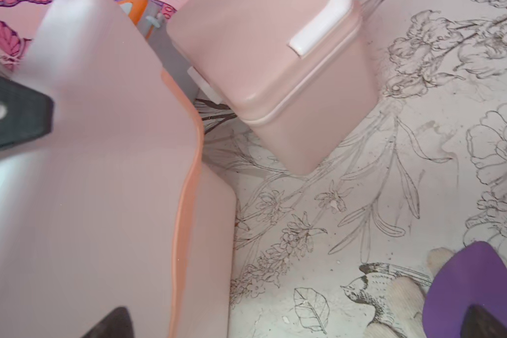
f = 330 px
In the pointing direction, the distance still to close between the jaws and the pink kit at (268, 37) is 0.267 m.
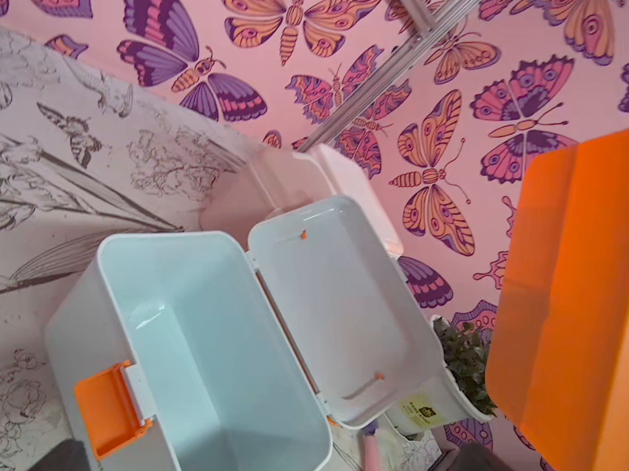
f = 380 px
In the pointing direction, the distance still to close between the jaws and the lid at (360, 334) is 0.281 m.
